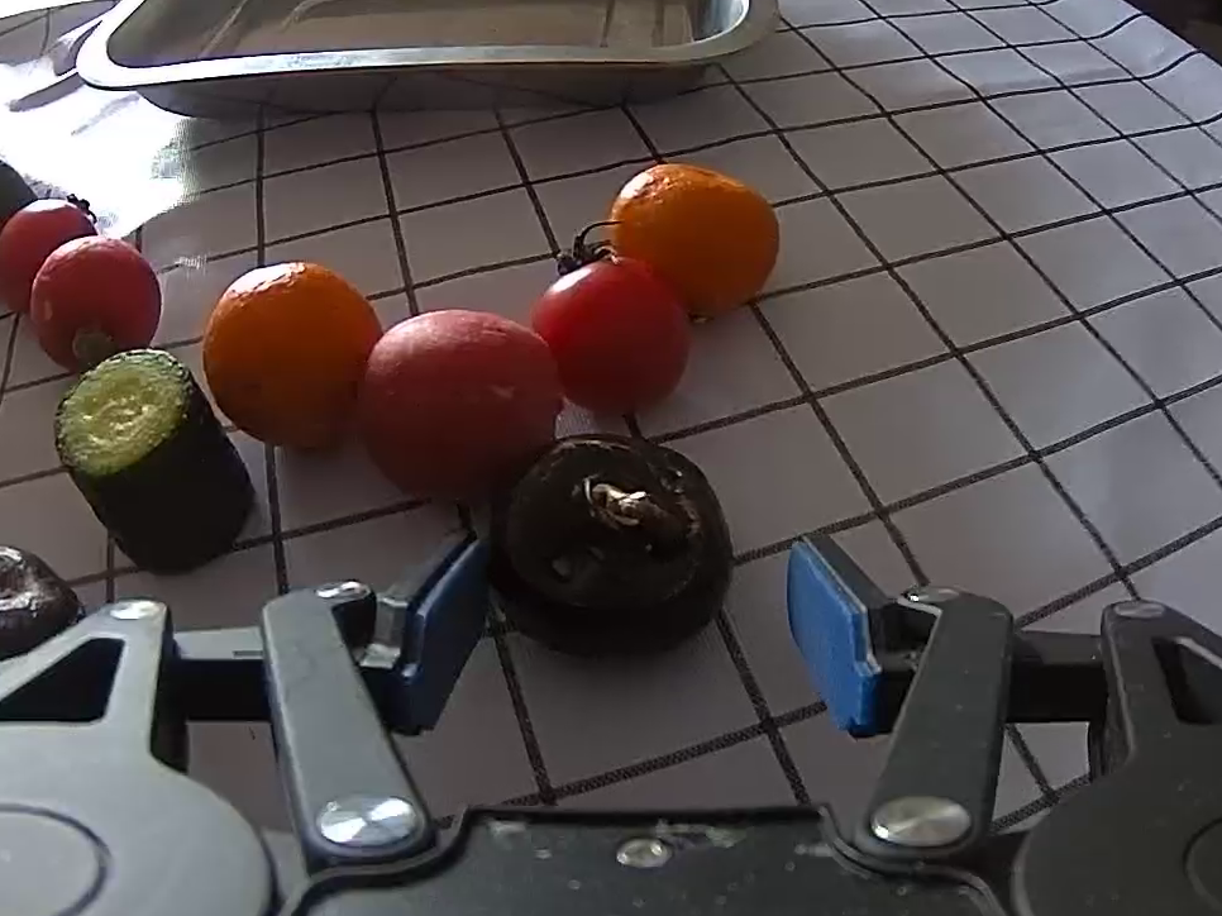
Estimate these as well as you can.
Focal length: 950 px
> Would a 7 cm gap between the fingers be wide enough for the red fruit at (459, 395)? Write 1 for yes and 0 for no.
1
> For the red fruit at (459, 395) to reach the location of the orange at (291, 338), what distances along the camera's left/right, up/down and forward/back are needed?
left 3.8 cm / up 1.0 cm / forward 1.0 cm
